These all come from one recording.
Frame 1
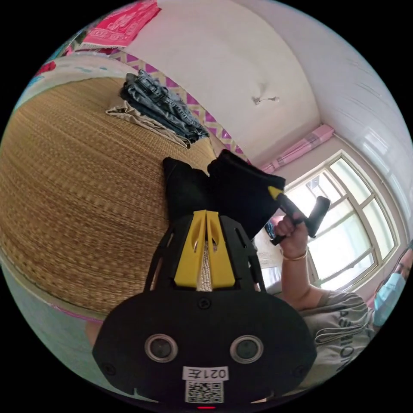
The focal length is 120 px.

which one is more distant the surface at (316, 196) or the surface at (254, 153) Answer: surface at (254, 153)
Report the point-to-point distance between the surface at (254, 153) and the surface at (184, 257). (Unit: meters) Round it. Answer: 2.59
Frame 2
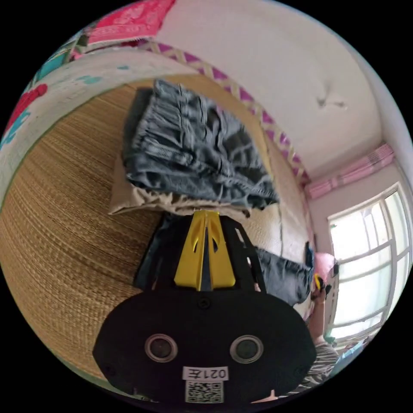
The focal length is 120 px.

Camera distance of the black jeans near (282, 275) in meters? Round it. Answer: 0.42
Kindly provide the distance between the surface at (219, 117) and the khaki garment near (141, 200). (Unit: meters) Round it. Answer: 0.24
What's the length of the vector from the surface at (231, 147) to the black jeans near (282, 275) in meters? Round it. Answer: 0.53
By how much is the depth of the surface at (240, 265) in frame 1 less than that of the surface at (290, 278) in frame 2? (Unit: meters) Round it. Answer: 0.40
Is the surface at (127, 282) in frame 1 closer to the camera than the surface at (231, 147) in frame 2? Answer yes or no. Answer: yes
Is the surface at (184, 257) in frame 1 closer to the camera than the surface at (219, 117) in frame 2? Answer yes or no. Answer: yes
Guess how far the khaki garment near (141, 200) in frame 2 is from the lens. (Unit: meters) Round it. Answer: 0.18
